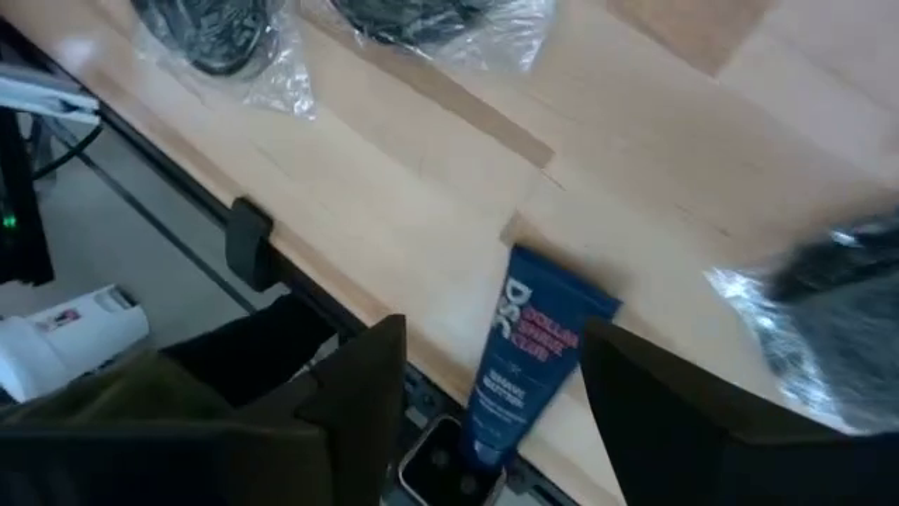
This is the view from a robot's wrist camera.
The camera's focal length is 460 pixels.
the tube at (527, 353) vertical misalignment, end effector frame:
down: 4.4 centimetres
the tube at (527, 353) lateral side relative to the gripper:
right
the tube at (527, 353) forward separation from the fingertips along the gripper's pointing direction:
6.0 centimetres
